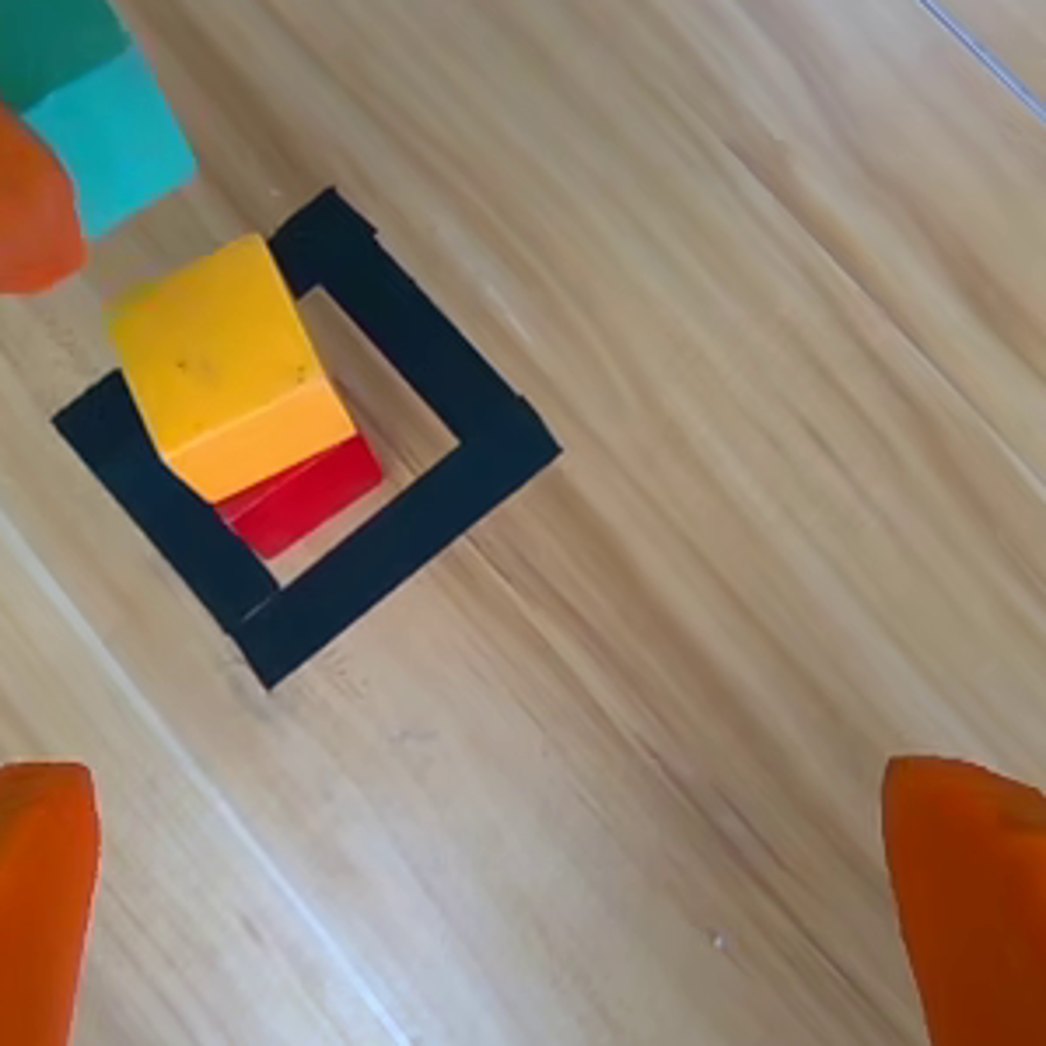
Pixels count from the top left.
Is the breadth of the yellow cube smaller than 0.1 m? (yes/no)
yes

